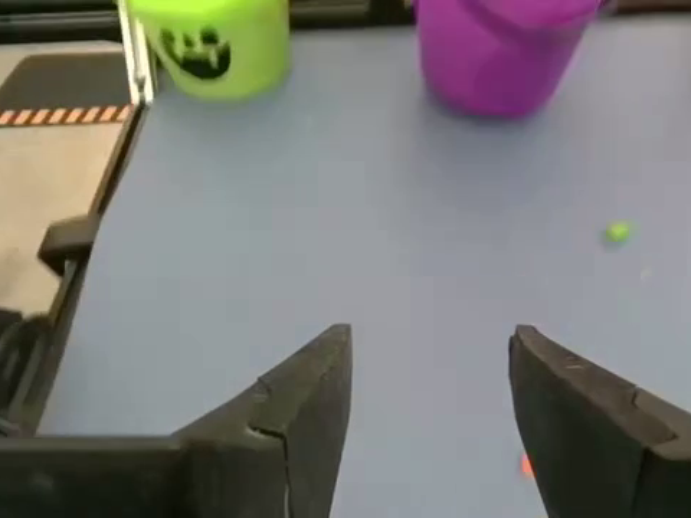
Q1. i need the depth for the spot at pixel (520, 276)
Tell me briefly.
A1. The spot at pixel (520, 276) lies at roughly 285 mm from the camera.

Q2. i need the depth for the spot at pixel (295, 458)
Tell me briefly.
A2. The spot at pixel (295, 458) lies at roughly 62 mm from the camera.

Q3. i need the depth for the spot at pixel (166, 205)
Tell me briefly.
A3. The spot at pixel (166, 205) lies at roughly 342 mm from the camera.

